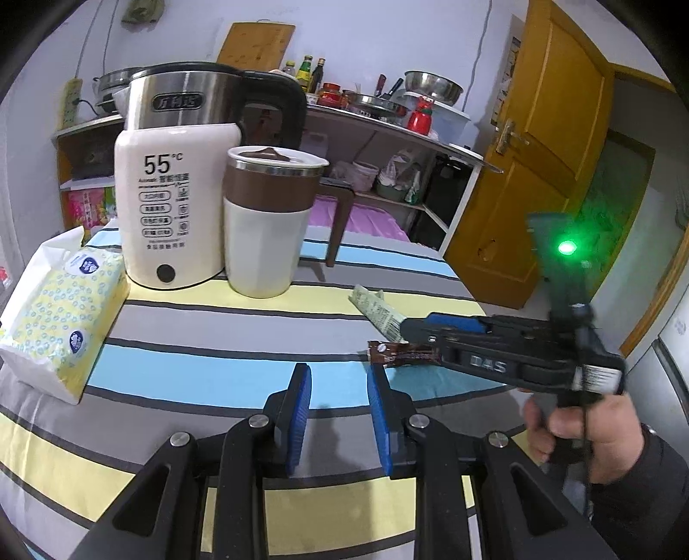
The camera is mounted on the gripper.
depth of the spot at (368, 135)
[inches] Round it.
43
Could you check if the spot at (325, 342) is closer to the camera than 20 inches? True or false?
true
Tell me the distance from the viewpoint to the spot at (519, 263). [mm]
1269
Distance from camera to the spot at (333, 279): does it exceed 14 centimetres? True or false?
true
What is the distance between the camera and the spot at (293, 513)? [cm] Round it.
12
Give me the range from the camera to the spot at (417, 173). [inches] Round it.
42
